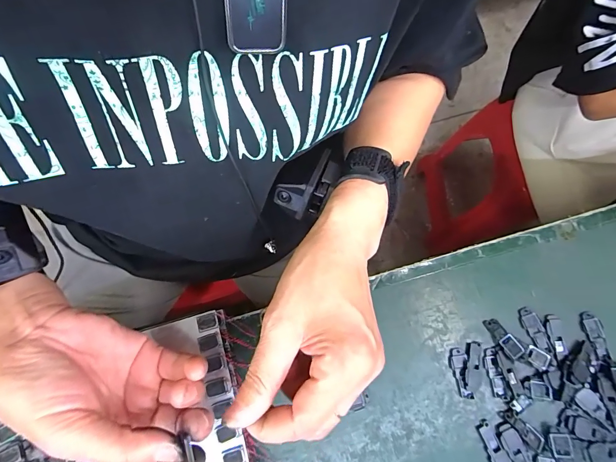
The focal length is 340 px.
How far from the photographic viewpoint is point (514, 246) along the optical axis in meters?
0.323

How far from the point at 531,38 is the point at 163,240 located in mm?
701

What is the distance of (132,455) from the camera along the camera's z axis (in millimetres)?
178

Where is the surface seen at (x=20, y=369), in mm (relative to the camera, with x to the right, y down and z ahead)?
(-153, 74, 183)

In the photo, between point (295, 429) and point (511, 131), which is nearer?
point (295, 429)

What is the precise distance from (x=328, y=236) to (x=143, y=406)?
16.2 centimetres

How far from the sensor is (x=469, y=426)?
0.285 meters

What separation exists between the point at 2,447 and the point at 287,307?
262 mm

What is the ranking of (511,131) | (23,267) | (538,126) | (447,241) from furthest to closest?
(447,241), (511,131), (538,126), (23,267)

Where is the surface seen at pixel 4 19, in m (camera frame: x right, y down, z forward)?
(-0.118, -0.082, 0.133)

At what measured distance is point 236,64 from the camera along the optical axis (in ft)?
0.563

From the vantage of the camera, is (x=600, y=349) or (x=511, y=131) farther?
(x=511, y=131)

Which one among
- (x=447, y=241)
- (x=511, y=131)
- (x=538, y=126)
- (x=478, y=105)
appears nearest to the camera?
(x=538, y=126)

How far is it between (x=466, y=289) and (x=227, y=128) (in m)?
0.251

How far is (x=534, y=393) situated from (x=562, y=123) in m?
0.448

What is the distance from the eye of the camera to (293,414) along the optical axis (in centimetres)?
17.4

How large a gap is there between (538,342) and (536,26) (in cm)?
57.4

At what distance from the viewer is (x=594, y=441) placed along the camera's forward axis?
27.6cm

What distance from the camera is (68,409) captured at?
0.179 m

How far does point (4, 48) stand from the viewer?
5.56 inches

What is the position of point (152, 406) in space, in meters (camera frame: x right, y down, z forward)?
(-0.102, 0.114, 0.224)

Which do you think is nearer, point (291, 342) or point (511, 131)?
point (291, 342)

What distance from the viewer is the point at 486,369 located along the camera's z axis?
294 mm
